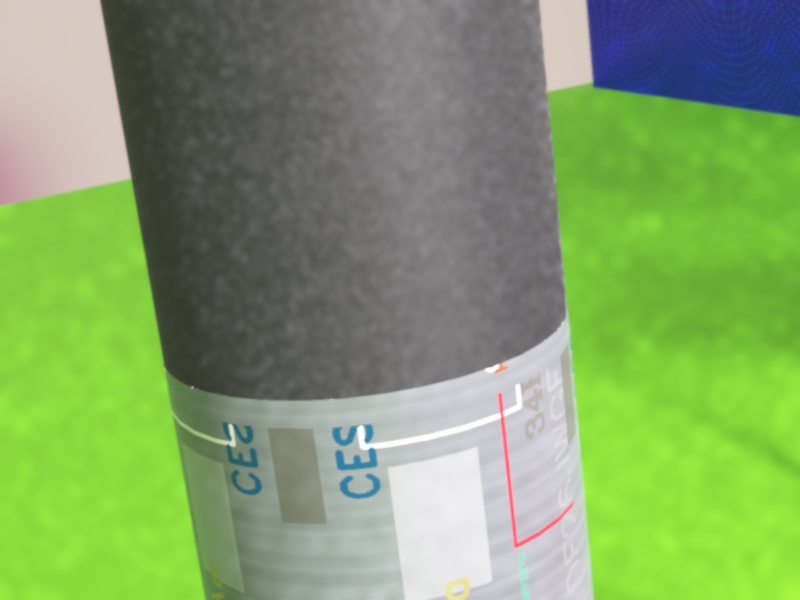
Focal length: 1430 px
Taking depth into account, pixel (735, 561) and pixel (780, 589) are 9 cm apart.
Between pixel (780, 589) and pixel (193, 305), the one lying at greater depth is pixel (780, 589).
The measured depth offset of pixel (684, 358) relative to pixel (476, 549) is 219 cm.
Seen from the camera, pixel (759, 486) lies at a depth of 196 cm.
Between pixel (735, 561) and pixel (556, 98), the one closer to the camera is pixel (735, 561).
